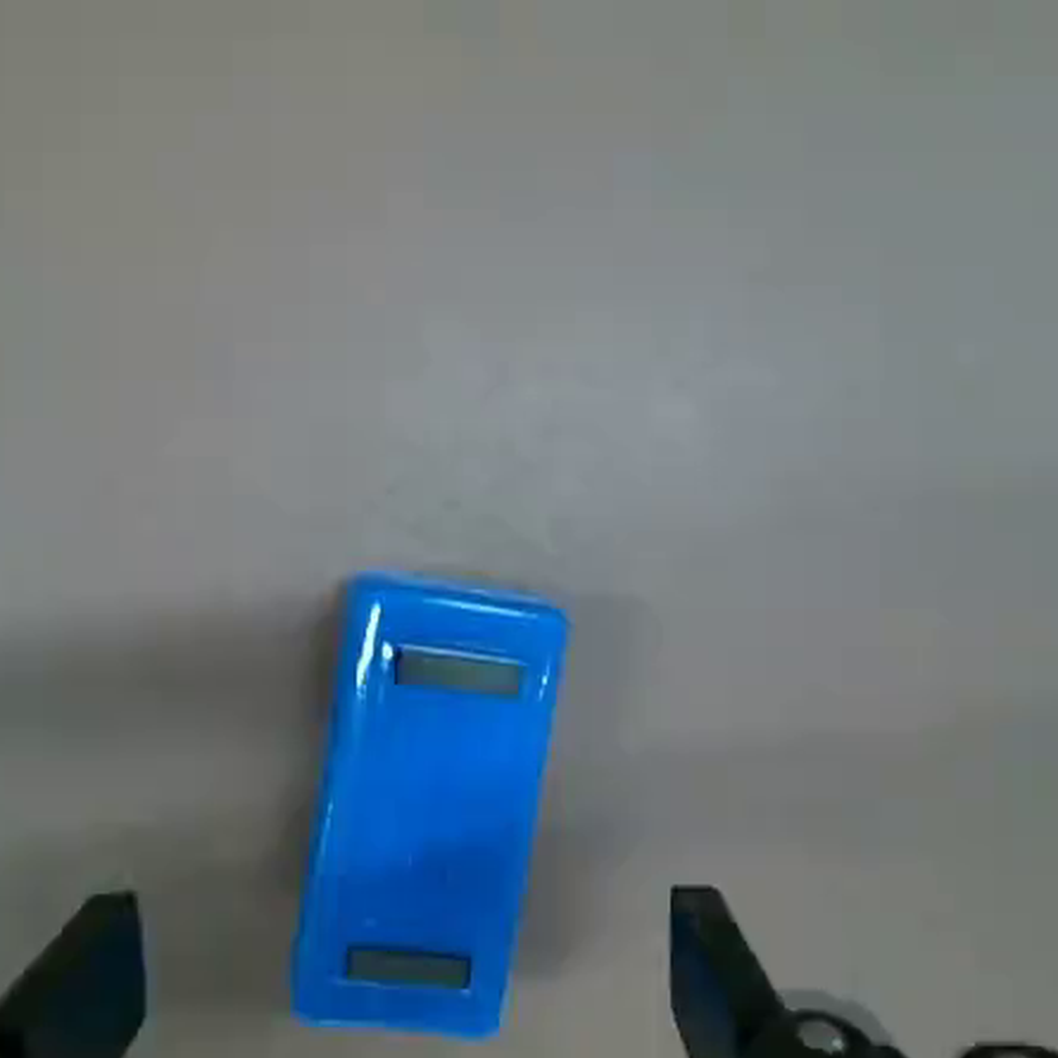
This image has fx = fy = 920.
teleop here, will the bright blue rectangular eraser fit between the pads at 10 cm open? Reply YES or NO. YES
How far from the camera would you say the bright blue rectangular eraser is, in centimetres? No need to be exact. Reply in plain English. Along the camera's viewing axis, the bright blue rectangular eraser is 21 cm out.
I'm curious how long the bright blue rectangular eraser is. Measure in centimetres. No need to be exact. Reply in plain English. The estimate for the length of the bright blue rectangular eraser is 11 cm.
